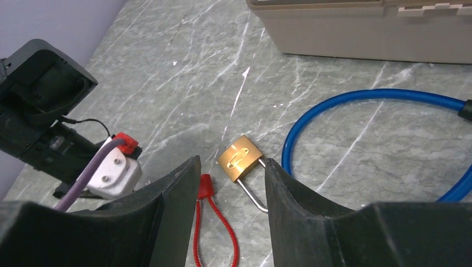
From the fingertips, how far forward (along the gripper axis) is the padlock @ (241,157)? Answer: 0.110 metres
